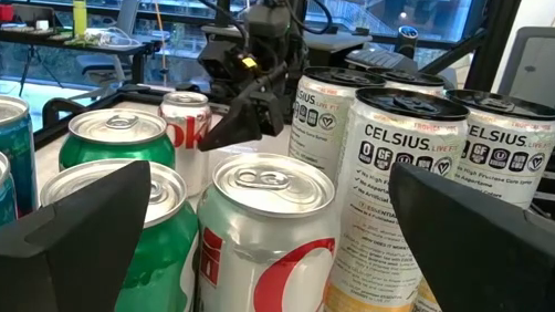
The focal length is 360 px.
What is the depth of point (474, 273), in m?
0.072
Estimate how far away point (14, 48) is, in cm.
345.5
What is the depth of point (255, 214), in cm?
14.4
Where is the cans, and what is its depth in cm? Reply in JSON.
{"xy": [269, 212], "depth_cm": 14.1}
